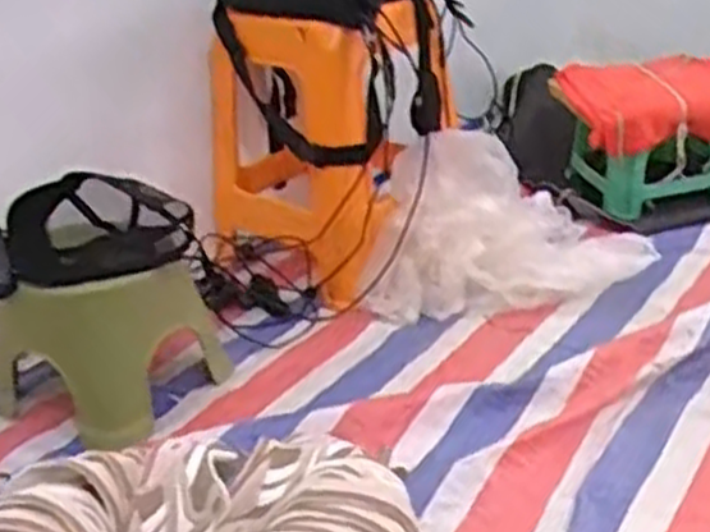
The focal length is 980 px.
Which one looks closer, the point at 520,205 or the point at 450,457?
the point at 450,457

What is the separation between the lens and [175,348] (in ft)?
5.360

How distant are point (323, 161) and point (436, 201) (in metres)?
0.204

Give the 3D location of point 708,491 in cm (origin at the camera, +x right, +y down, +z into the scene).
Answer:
(44.1, 28.2, 121.8)

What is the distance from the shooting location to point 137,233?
151.3 centimetres

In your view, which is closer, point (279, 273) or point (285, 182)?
point (279, 273)

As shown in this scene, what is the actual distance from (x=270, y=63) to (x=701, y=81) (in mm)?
841

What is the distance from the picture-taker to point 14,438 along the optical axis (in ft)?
5.337

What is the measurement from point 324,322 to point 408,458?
444mm

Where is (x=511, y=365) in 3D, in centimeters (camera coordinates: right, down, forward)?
(25.1, 15.9, 156.8)

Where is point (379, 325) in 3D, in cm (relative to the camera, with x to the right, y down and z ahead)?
(4.2, 10.3, 170.2)

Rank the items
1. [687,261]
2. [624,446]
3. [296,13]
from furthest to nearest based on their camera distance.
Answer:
[687,261], [296,13], [624,446]

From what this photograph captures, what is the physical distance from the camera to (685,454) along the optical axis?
1.284m

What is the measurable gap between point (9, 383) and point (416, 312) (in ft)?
2.409

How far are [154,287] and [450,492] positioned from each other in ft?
2.000

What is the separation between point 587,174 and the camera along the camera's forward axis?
2.068 metres

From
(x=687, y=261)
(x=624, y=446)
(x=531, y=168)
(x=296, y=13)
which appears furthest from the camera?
(x=531, y=168)

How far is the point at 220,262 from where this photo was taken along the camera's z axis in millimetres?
1816

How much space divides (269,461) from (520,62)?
5.696ft

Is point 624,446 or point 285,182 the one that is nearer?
point 624,446

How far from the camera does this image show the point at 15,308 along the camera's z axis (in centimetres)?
159.6

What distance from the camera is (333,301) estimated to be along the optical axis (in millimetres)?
1780

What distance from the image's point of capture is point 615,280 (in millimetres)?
1669
